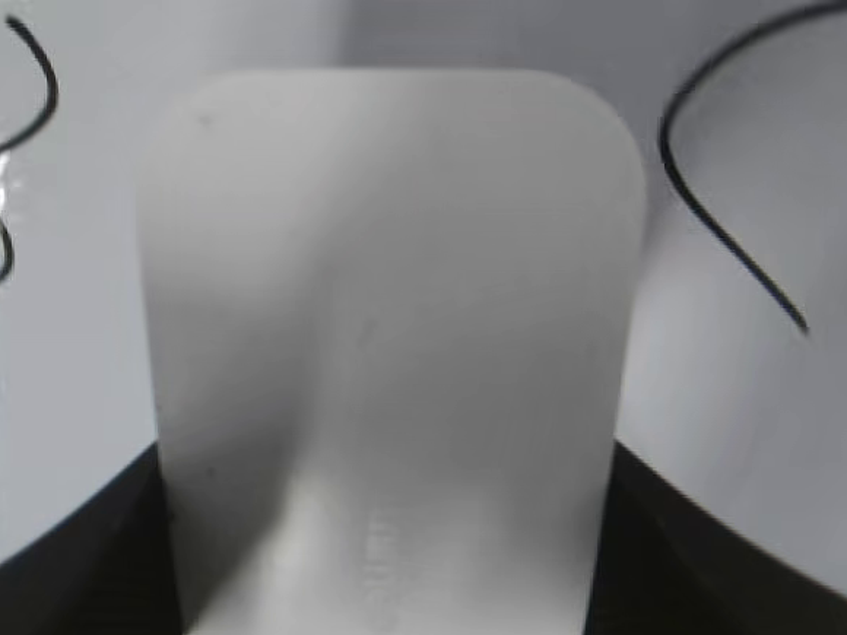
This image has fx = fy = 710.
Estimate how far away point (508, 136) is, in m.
0.08
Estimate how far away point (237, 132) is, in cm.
8.4
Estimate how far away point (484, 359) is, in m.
0.09
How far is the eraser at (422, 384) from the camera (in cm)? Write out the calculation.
True size ≈ 6.1 cm
Endpoints: (154, 384), (618, 384)
Size in the image = 618 - 154 = 464 px
Distance = focal length · true size / size in the image = 710 · 6.1 / 464 = 9.3 cm
